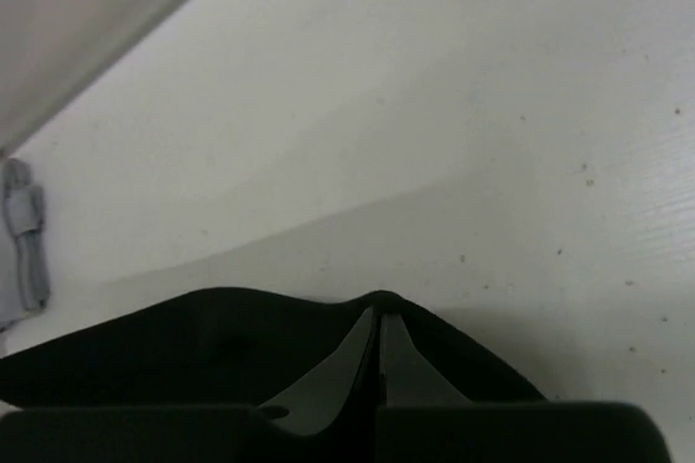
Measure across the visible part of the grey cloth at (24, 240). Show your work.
Actual size ≈ 18.7 cm
Edges: (24, 164), (24, 317)
Apparent size = 317 − 164 = 153 px
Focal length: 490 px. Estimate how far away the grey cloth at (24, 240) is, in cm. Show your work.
Depth = focal length × actual size / apparent size = 490 × 18.7 / 153 = 59.9 cm
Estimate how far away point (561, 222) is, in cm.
23.7
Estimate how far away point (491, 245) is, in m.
0.26
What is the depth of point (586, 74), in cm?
23.0
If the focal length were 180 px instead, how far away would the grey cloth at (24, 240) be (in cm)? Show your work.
Depth = focal length × actual size / apparent size = 180 × 18.7 / 153 = 22.0 cm
